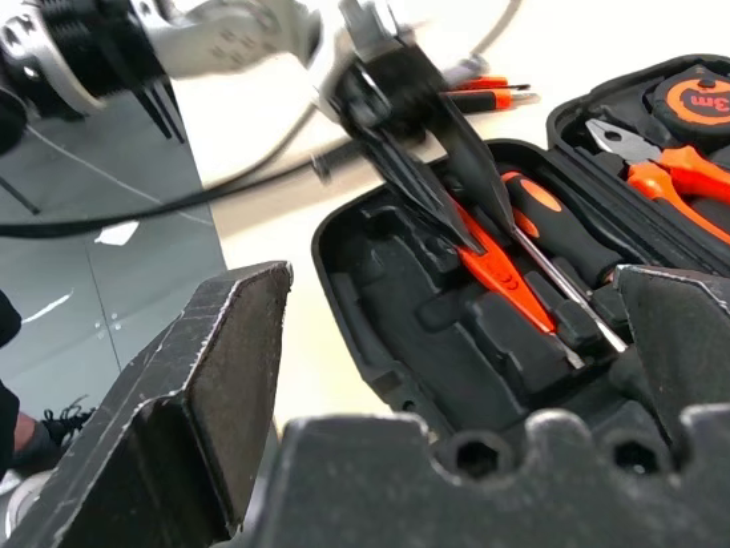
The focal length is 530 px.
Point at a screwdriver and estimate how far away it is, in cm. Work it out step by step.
Position in the image: (541, 216)
Opposite edges: (539, 245), (569, 211)
Size in pixels = √((569 - 539)² + (245 - 211)²) = 45 px
Actual size ≈ 2.2 cm
Distance from the camera = focal length × actual size / size in pixels = 530 × 2.2 / 45 = 25.9 cm
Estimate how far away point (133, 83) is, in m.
0.269
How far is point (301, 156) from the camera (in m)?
0.357
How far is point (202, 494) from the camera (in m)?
0.064
